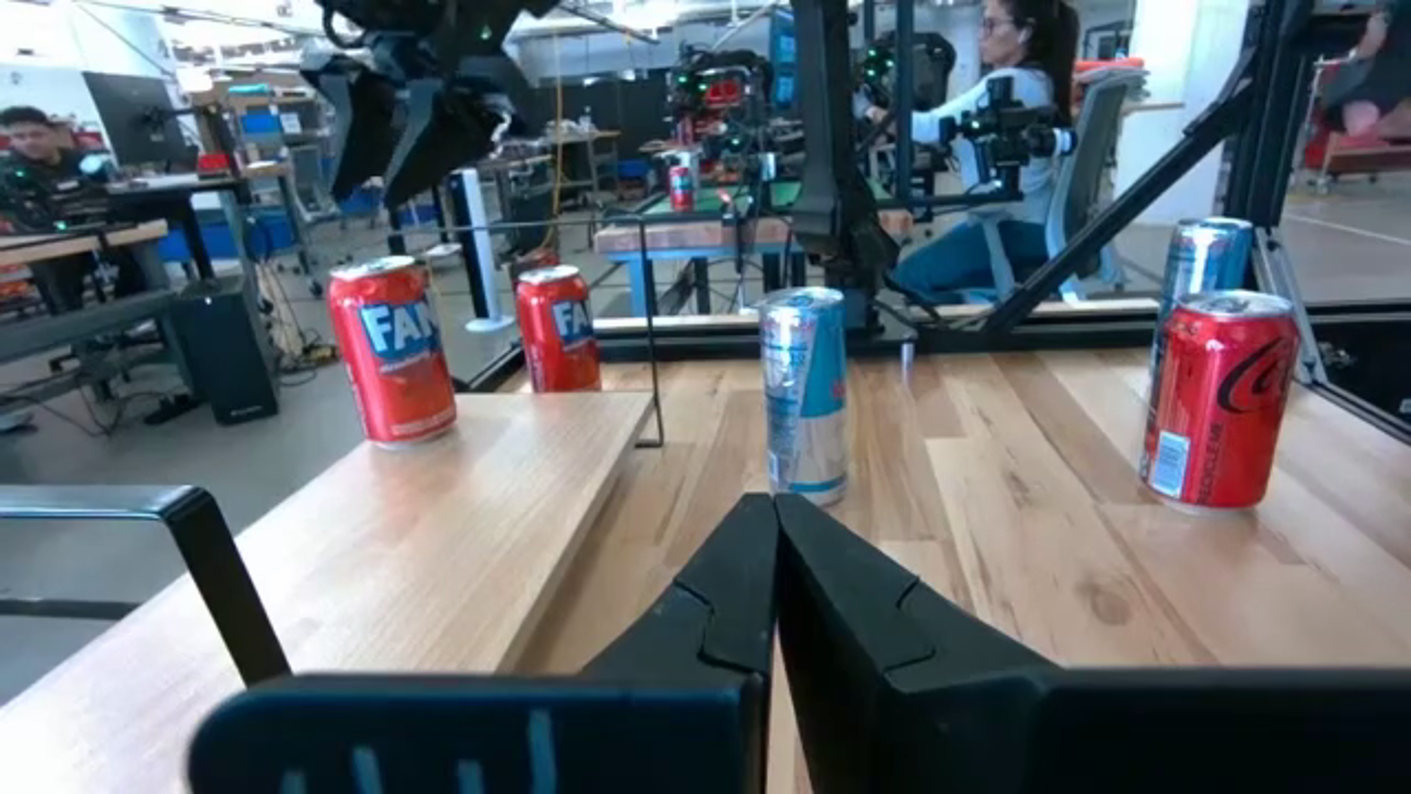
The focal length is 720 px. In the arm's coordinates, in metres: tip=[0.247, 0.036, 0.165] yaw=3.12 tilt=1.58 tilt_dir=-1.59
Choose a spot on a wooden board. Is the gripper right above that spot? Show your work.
Wooden board: at (408, 559)
Spot straight below the gripper: below the picture
Gap right in the picture ≈ -0.176 m
Gap up in the picture ≈ 0.219 m
Picture right, in the arm's axes = (cos(yaw), sin(yaw)) = (cos(3.12), sin(3.12)) = (-1.000, 0.022)
Picture up, in the arm's axes = (-sin(yaw), cos(yaw)) = (-0.022, -1.000)
Move = gap right × picture right + gap up × picture up = -0.176 × (-1.000, 0.022) + 0.219 × (-0.022, -1.000) = (0.171, -0.223) m
New position = tip + move = (0.247, 0.036) + (0.171, -0.223) = (0.418, -0.187) m
Distance to move = √(0.171² + (-0.223)²) = 0.281 m
Lined up (within 0.02 m)? 0.281 ≥ 0.02, so no
